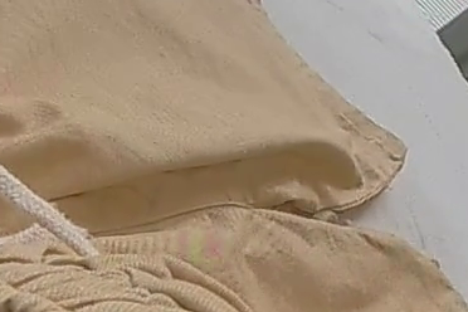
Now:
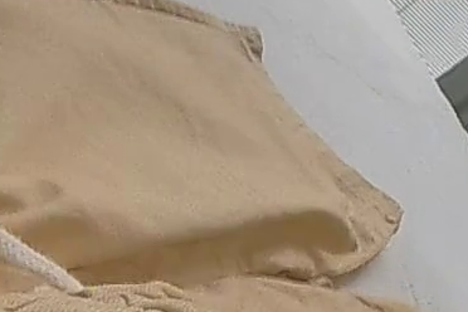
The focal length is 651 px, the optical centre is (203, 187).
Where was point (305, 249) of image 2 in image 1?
[309, 183]
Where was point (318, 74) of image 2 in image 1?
[317, 20]
